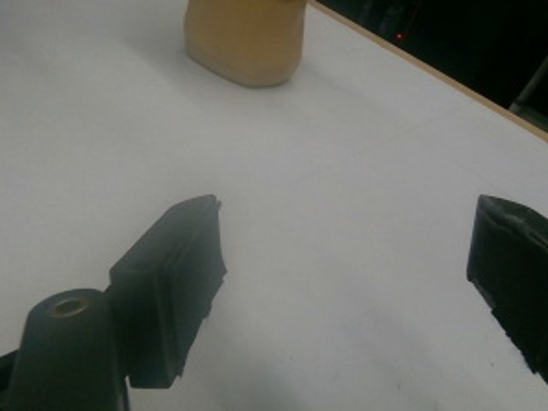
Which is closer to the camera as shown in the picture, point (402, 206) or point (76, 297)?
point (76, 297)

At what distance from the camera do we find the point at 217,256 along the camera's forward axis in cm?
9.8

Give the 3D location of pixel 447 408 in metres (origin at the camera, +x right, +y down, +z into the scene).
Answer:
(0.061, 0.071, 0.134)

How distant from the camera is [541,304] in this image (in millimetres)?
69

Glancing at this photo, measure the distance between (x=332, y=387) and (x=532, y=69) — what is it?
5.413 ft

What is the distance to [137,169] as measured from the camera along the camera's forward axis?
19.0cm

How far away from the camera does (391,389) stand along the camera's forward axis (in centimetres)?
13.6

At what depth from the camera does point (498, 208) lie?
84 mm

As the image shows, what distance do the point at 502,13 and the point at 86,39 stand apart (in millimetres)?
1583

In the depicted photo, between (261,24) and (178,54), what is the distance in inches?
2.76

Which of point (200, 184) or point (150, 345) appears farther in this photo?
point (200, 184)

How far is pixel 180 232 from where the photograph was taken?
0.271 ft

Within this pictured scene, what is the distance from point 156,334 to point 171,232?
21 mm

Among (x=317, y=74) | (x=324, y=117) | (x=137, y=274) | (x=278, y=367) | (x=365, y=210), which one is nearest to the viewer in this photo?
(x=137, y=274)

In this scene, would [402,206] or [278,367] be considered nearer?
[278,367]

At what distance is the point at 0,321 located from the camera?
12.6 cm

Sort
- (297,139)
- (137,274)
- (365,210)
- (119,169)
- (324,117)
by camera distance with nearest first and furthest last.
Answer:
1. (137,274)
2. (119,169)
3. (365,210)
4. (297,139)
5. (324,117)

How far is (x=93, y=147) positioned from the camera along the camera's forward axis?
0.638 feet

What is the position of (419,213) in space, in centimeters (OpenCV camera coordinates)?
(8.1, 0.5, 21.9)

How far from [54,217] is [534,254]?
0.158 meters

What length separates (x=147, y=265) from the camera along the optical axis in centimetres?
7.0

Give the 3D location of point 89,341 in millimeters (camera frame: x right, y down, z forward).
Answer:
(-26, 19, 59)

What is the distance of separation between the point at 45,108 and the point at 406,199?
0.194m
